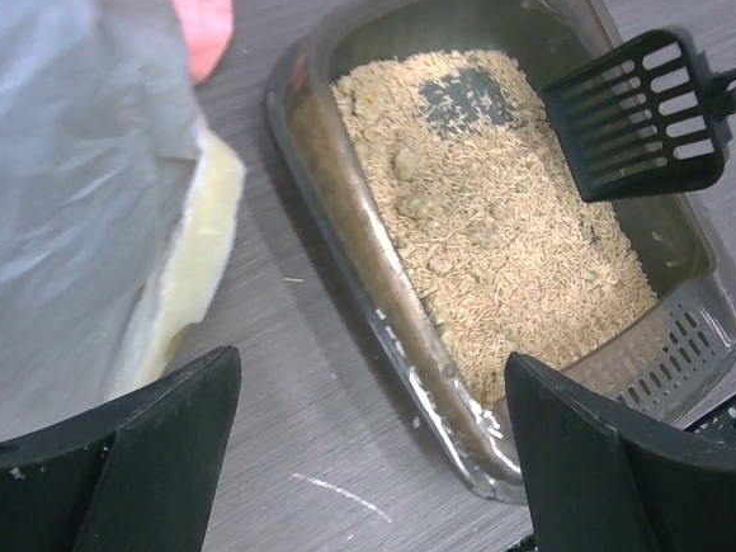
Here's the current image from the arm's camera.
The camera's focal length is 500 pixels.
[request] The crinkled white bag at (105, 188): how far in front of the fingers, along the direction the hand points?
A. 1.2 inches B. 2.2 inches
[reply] A. 1.2 inches
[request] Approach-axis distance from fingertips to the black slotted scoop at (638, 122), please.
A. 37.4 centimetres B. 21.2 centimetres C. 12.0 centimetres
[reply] B. 21.2 centimetres
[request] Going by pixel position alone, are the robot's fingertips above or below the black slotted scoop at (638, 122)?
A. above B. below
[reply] B. below
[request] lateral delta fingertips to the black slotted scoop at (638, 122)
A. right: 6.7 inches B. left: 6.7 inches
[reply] A. right: 6.7 inches
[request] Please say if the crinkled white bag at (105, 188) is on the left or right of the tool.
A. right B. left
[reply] B. left
